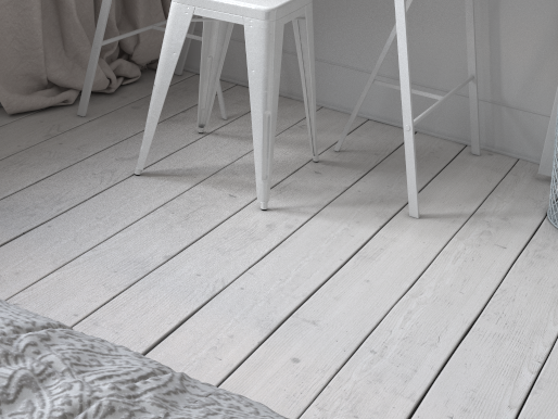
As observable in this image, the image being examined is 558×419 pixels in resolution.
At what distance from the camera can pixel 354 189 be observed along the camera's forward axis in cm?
275

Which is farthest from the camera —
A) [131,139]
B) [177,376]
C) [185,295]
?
[131,139]

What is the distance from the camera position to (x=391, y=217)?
2.61 meters

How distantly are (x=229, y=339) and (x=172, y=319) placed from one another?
136 mm

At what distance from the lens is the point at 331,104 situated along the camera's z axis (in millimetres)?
3342

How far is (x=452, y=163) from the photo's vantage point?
3.00 m

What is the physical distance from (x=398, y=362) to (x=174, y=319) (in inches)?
18.9

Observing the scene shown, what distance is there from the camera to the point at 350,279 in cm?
228

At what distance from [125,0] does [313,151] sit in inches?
35.6

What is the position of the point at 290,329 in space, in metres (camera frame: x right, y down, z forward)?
(0.02, 0.26, 2.07)

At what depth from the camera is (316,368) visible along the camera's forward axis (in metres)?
1.95

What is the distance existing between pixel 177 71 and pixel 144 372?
8.80 ft

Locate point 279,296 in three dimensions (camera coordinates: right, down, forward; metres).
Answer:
(0.00, 0.20, 2.18)

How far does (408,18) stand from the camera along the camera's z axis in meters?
3.10

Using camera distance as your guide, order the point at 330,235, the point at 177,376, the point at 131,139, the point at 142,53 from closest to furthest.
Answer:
1. the point at 177,376
2. the point at 330,235
3. the point at 131,139
4. the point at 142,53

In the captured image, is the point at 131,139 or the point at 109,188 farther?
the point at 131,139

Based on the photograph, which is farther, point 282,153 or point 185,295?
point 282,153

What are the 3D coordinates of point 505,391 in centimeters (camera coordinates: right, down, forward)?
(45, 36, 194)

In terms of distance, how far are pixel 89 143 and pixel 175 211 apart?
0.50m

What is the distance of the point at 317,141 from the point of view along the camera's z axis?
3.05 metres

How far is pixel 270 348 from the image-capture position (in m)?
1.99

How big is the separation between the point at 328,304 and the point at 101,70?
4.47 ft

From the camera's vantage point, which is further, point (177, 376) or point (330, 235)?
point (330, 235)
